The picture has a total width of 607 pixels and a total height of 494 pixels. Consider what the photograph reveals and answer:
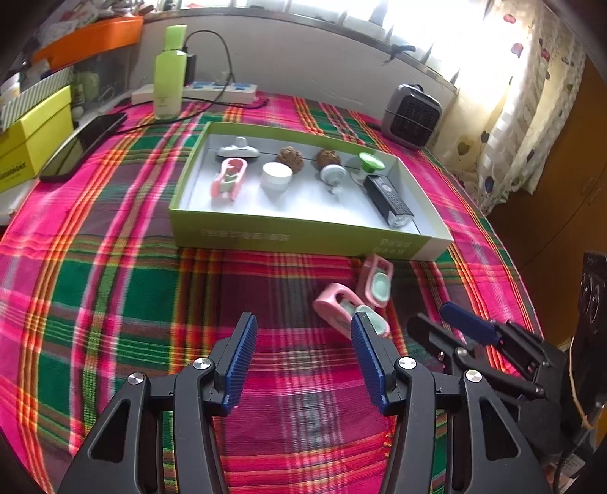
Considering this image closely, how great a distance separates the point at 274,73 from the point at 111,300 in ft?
1.997

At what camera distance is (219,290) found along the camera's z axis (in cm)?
14.3

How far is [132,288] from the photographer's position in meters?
0.124

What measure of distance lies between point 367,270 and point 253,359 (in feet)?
0.322

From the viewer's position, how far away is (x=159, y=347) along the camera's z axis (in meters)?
0.111

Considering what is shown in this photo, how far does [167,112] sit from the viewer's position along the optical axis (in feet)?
0.849

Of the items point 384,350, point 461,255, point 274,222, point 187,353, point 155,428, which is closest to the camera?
point 155,428

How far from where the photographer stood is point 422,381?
0.213 ft

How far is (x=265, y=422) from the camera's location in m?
0.104

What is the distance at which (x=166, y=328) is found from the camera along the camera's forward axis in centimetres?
11.8

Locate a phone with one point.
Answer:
(82, 146)

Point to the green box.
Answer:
[304, 238]

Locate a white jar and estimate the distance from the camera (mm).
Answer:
(276, 177), 196 mm

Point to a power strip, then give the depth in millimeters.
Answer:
(216,91), 321 millimeters

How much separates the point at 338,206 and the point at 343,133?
0.225 meters

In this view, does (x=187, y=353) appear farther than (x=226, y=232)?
No

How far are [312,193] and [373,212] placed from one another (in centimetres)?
6.9

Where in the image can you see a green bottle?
(167, 72)

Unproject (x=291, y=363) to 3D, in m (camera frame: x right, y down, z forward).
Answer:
(-0.007, 0.062, 0.129)

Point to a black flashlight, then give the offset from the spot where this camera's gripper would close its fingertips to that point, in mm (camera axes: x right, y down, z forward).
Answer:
(387, 200), offset (85, -93, 89)

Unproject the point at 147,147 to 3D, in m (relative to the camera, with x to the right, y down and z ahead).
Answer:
(-0.188, -0.133, 0.212)

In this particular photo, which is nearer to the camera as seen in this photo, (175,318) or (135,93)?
(175,318)

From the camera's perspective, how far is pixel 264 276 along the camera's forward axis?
0.159 m
